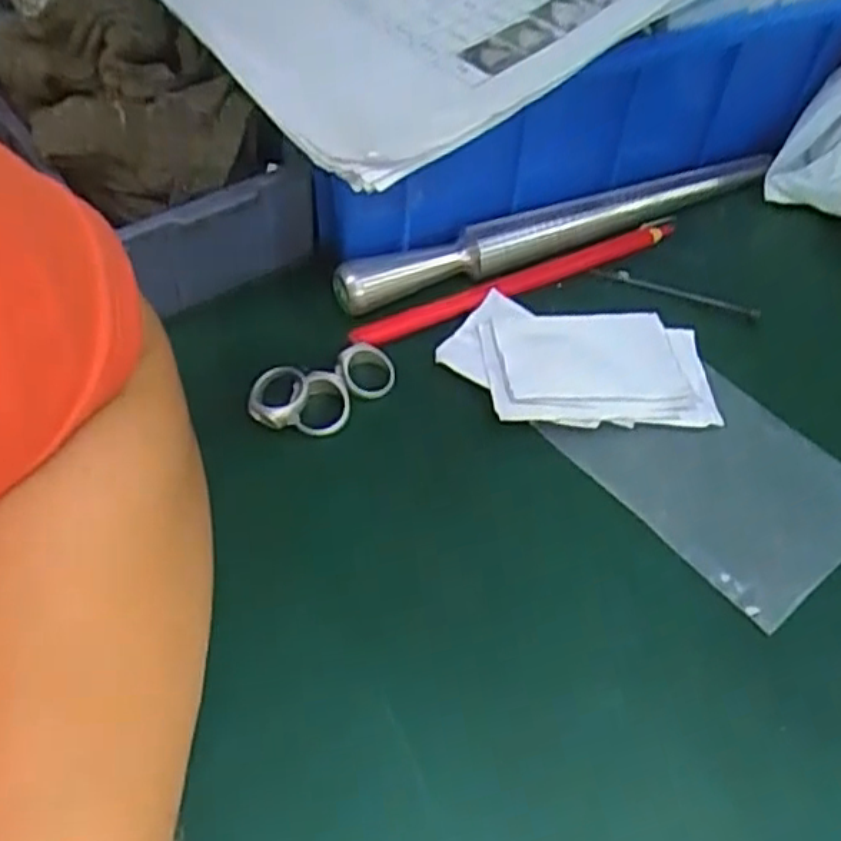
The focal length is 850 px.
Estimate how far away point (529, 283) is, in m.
0.368
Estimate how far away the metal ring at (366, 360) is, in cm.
33.9
